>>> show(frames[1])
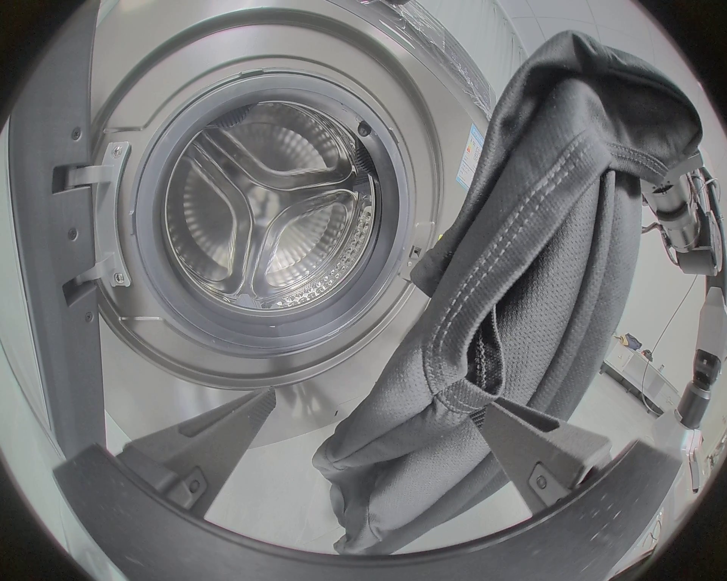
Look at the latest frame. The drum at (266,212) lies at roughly 40.1 cm from the camera.
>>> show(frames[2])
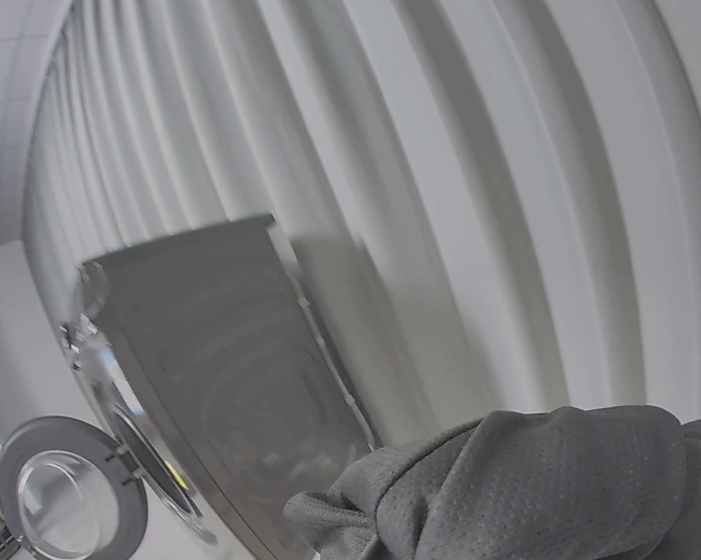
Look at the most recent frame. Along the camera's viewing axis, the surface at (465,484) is 6.2 cm out.
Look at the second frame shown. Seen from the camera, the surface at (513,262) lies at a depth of 61.5 cm.
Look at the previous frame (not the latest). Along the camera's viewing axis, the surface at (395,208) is 26.0 cm out.
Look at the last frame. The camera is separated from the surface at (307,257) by 86.2 cm.
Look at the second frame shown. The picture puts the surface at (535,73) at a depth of 49.0 cm.
